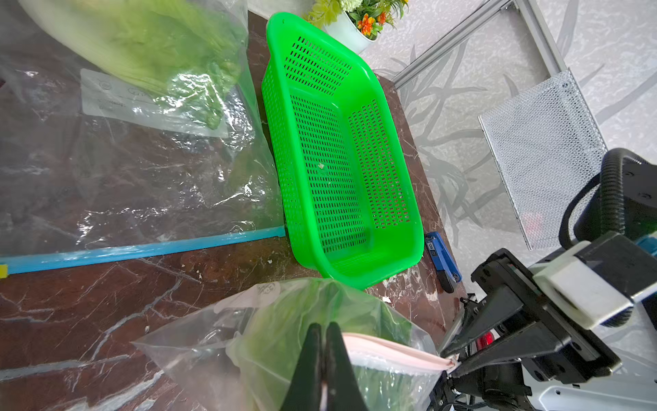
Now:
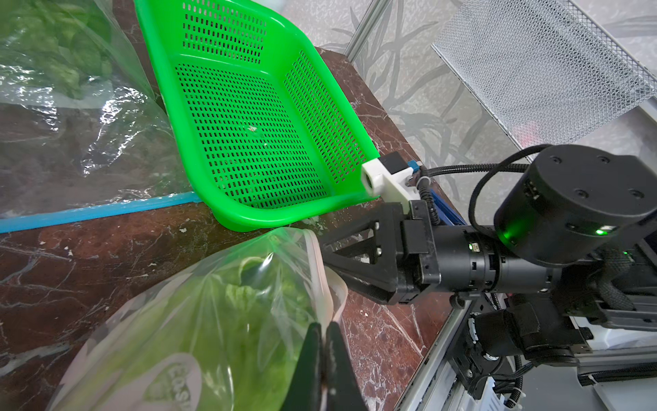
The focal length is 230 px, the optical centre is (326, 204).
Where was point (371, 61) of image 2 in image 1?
[415, 96]
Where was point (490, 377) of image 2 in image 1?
[452, 405]
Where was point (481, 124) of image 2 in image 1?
[495, 193]
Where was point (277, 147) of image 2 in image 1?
[336, 185]
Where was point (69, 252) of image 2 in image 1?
[199, 275]
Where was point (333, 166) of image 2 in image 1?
[377, 212]
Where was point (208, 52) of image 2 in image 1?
[296, 81]
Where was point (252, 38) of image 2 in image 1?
[335, 76]
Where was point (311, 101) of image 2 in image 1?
[371, 148]
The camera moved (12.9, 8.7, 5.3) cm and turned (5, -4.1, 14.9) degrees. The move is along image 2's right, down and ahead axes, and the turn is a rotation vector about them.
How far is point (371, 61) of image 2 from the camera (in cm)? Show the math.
Match in image 1: (415, 96)
Lens distortion: small, but non-square pixels can throw off triangulation
Estimated depth ≈ 77.5 cm
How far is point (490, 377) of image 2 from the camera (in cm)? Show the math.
Match in image 1: (452, 405)
Lens distortion: small, but non-square pixels can throw off triangulation
Estimated depth ≈ 38.1 cm
